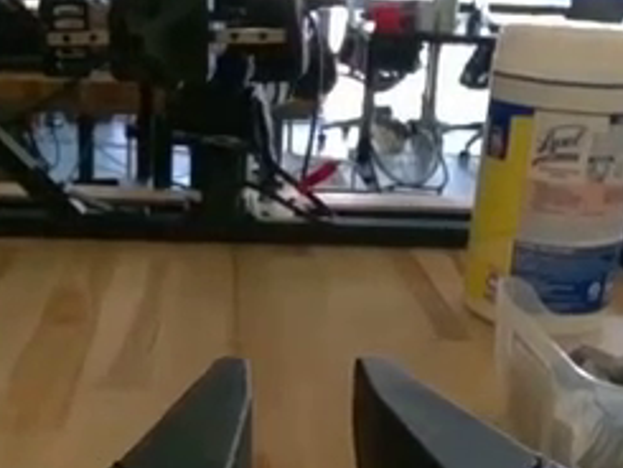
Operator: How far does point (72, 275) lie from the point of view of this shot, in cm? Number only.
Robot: 65.6
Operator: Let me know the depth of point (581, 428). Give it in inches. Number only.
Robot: 14.9
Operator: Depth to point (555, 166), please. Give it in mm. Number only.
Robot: 568
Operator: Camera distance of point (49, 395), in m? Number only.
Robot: 0.470
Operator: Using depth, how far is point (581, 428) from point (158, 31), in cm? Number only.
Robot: 36.2
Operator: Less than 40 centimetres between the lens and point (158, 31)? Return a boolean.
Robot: False
